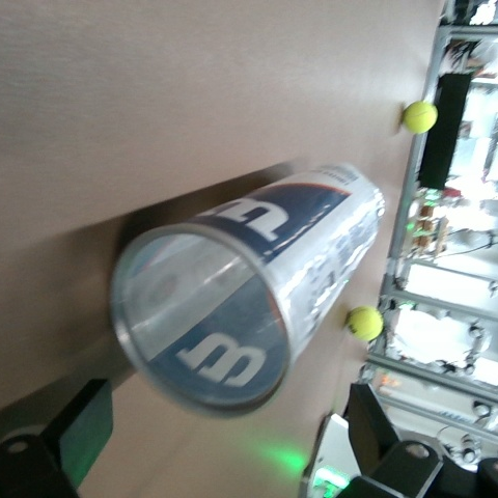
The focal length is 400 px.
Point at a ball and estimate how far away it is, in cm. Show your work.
Position in the image: (420, 114)
Opposite edges: (409, 106), (431, 127)
Span in pixels = √((431 − 409)² + (127 − 106)²) = 30 px
Physical span ≈ 6.3 cm
Distance from the camera = focal length × physical span / span in pixels = 400 × 6.3 / 30 = 84.0 cm
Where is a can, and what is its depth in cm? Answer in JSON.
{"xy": [224, 293], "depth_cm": 19.2}
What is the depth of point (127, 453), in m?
0.19
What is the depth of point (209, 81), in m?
0.18
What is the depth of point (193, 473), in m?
0.27
